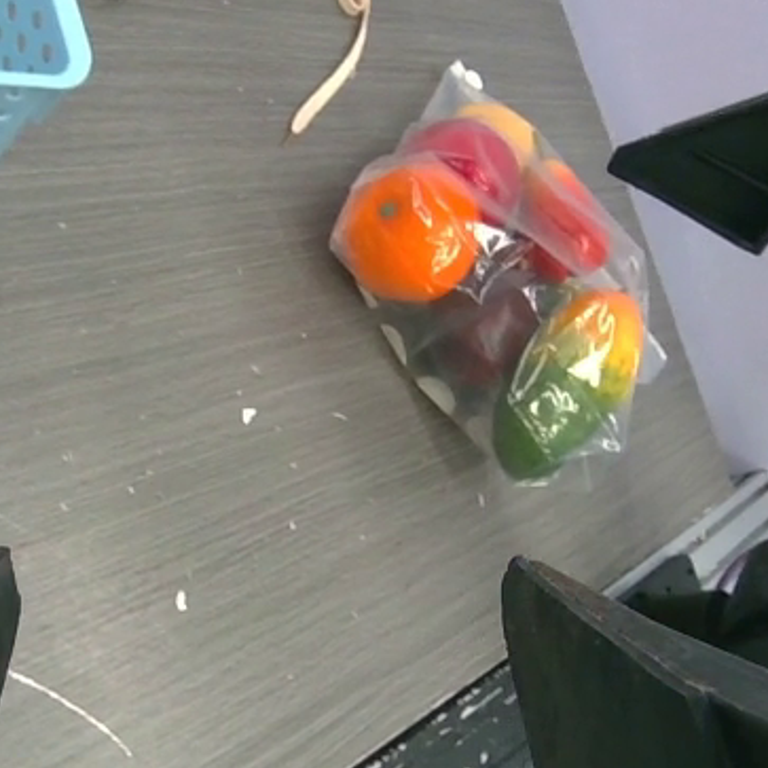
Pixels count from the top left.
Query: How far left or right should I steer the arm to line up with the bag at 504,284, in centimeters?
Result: right by 13 cm
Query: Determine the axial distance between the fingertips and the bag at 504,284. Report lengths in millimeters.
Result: 289 mm
